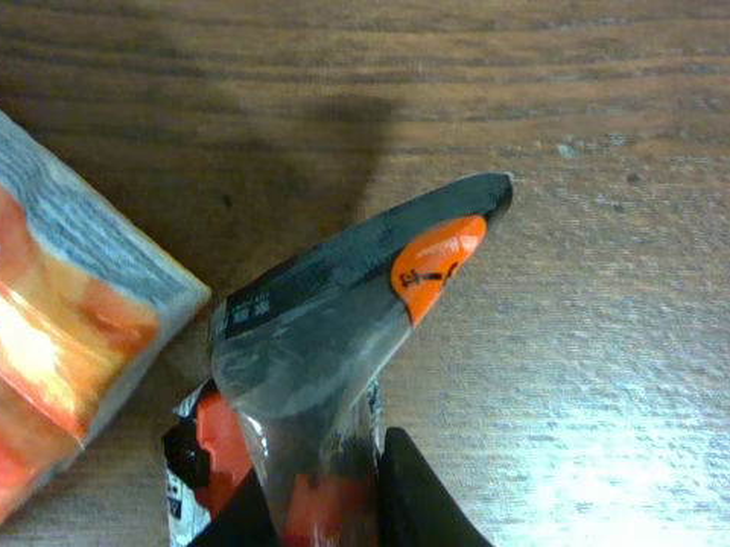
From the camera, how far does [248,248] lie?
10.4cm

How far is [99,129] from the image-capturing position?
0.10m

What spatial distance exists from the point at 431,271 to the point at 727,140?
82mm

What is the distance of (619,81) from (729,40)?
2.4 centimetres

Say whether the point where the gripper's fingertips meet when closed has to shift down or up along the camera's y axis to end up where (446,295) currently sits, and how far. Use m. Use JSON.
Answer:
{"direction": "up", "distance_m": 0.030}

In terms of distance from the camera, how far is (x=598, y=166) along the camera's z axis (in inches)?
4.20

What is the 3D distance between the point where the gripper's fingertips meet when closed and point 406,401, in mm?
22

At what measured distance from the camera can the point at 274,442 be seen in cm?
6.1

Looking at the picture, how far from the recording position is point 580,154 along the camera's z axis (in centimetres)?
10.6

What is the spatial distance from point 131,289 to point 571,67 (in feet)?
0.32

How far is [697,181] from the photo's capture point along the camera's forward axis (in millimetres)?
108

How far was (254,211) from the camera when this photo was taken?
10.3 centimetres

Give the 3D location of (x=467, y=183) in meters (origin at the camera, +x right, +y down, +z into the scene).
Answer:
(0.017, -0.015, 0.082)

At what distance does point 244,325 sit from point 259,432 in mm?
16

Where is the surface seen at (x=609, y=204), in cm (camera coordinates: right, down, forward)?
(5.2, -1.5, 10.8)

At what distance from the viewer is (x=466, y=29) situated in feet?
0.33

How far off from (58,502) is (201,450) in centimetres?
5.0

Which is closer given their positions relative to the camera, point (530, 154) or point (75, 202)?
point (75, 202)

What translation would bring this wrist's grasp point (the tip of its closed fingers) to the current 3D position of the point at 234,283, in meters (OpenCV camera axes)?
(-0.022, -0.032, 0.010)

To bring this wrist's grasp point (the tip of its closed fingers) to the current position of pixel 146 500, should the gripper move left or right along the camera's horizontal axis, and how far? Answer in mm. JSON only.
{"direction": "left", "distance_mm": 44}

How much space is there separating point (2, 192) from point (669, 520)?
152mm

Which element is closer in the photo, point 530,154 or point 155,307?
point 155,307

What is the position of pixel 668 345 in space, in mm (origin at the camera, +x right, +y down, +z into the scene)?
(67, 16, 112)

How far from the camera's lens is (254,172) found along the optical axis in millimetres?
102
